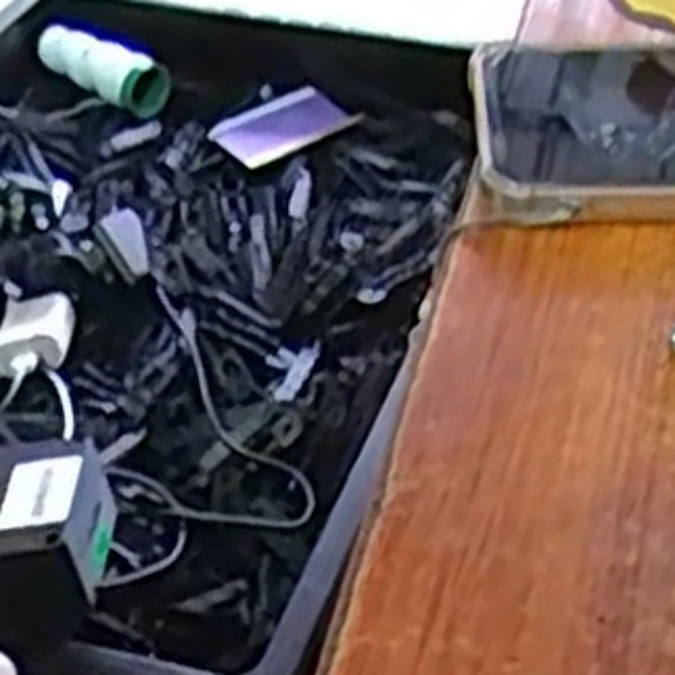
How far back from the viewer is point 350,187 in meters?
0.984

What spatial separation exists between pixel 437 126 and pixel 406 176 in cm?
6.3

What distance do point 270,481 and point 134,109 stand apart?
39.1cm

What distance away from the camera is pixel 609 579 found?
28.4cm

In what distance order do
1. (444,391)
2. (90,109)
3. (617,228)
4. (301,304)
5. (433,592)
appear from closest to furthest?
(433,592)
(444,391)
(617,228)
(301,304)
(90,109)

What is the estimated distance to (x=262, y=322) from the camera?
0.879m

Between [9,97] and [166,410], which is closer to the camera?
[166,410]

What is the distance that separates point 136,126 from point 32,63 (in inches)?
4.39

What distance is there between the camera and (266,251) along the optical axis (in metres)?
0.934

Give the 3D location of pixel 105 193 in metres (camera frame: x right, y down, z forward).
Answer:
(-0.160, -0.100, 0.995)

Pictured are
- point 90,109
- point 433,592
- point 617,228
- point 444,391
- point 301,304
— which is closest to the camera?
point 433,592

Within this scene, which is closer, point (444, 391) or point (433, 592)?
point (433, 592)

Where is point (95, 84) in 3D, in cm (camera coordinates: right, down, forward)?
(-17.8, -18.7, 106.1)

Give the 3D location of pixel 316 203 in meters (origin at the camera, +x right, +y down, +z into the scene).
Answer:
(-0.014, -0.091, 0.968)

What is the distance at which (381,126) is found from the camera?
3.422ft

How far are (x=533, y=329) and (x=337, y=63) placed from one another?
2.409ft

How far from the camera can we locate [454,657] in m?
0.271

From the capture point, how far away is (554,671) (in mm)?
267

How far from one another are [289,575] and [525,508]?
0.458 meters

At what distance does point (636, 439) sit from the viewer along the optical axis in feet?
1.033

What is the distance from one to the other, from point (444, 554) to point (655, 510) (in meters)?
0.047

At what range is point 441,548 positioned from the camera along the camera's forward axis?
291 millimetres

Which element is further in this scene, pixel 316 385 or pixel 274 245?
pixel 274 245
